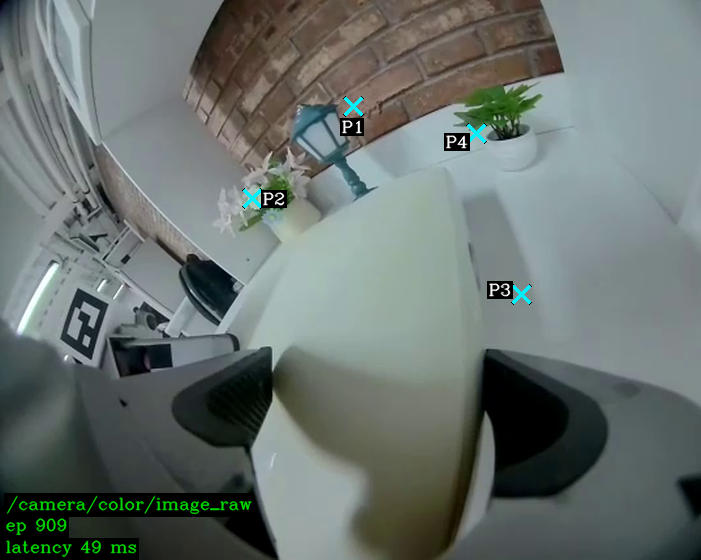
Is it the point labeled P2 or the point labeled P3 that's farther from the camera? The point labeled P2
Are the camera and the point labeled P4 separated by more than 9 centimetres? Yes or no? Yes
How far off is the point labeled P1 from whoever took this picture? ~32.8 centimetres
